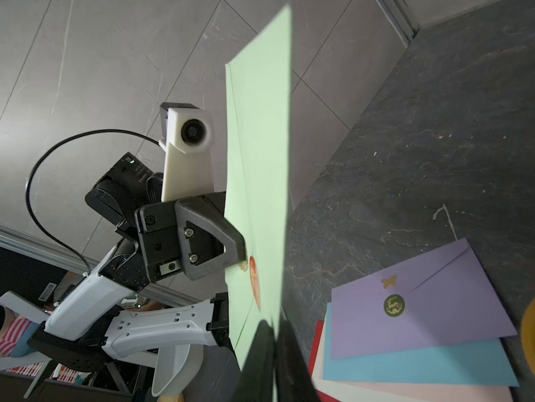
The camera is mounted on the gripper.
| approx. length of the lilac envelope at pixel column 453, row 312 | 219 mm |
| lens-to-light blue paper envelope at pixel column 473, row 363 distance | 230 mm |
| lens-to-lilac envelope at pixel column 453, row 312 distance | 262 mm |
